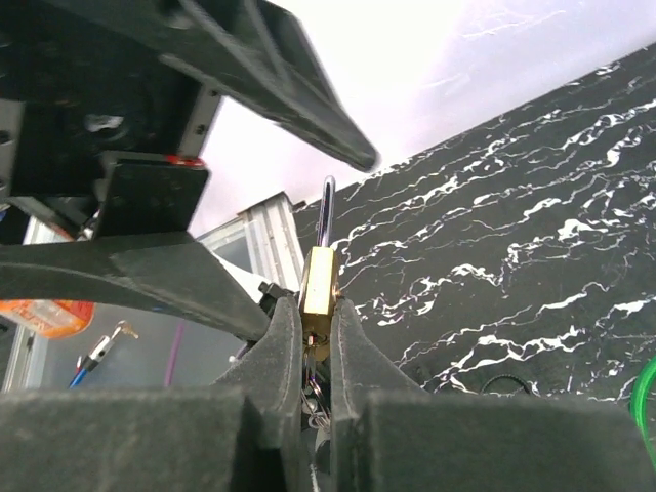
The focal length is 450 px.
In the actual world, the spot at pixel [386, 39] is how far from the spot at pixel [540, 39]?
Looks like 26.0 centimetres.
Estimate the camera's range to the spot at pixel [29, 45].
About 13.8 centimetres.
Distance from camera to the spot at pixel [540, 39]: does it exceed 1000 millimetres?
No.
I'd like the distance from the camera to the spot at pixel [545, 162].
66.3 centimetres from the camera.
